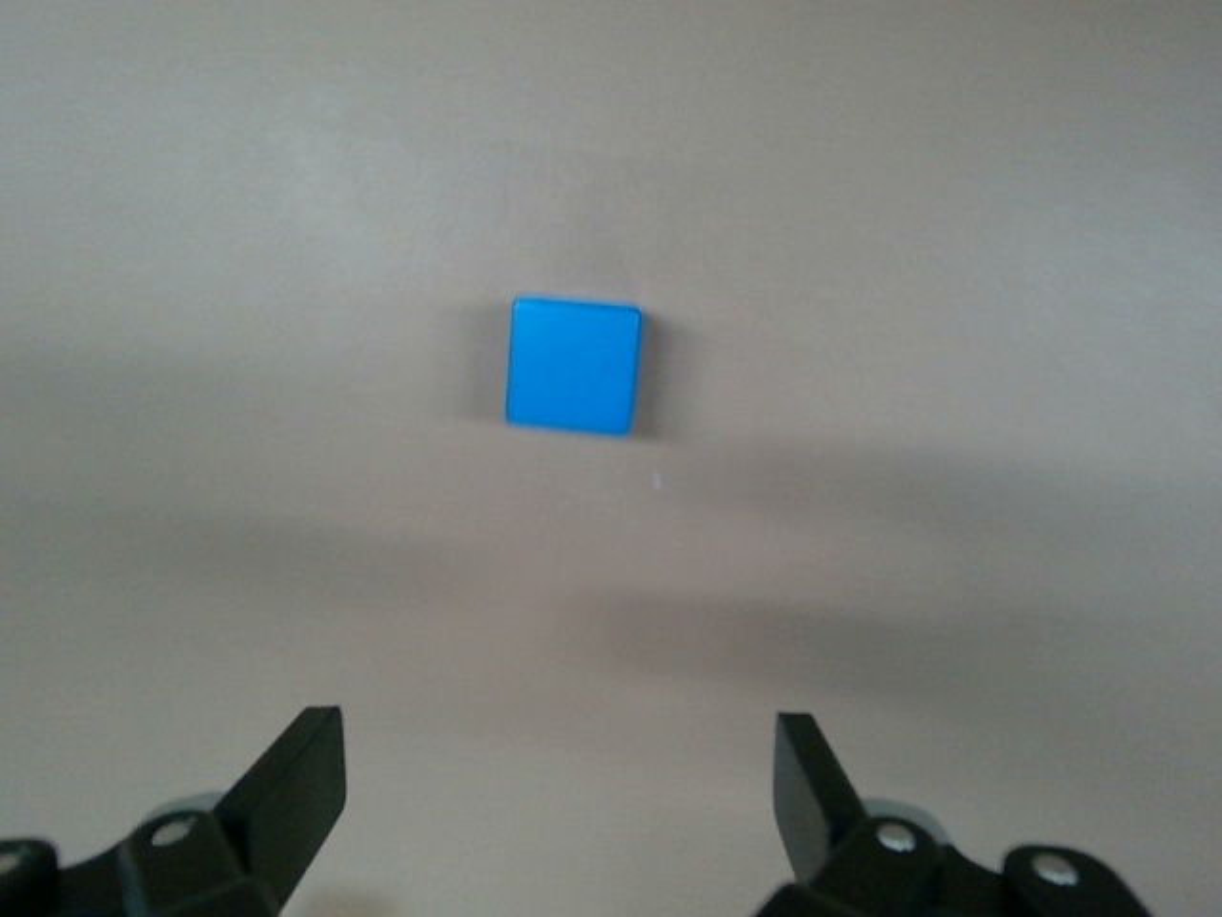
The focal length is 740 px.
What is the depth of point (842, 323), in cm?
31.9
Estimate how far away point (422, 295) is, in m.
0.325
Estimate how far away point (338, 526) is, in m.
0.348
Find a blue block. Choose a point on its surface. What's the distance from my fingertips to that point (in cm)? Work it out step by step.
Where the fingertips would meet: pixel (567, 730), depth ≈ 16.4 cm
Blue block: pixel (575, 352), depth ≈ 28.3 cm
Forward = object depth − fingertip depth = 28.3 − 16.4 = 11.9 cm
Right of the fingertips ≈ -0.5 cm
Down from the fingertips ≈ -10.1 cm
Distance = √(forward² + right² + down²) = √(11.9² + (-0.5)² + (-10.1)²) = 15.6 cm
